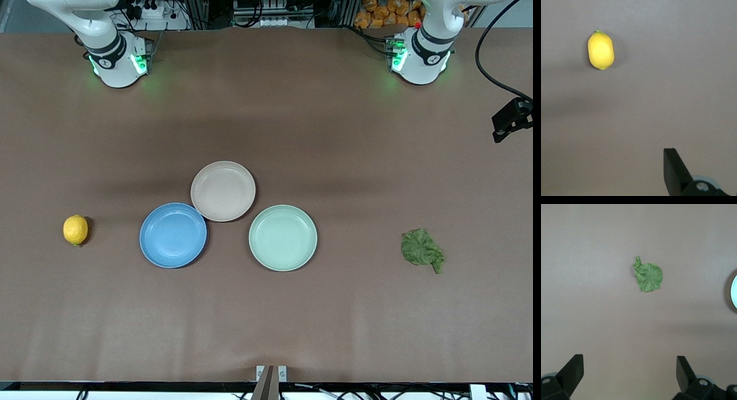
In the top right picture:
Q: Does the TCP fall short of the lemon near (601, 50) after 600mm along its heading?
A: No.
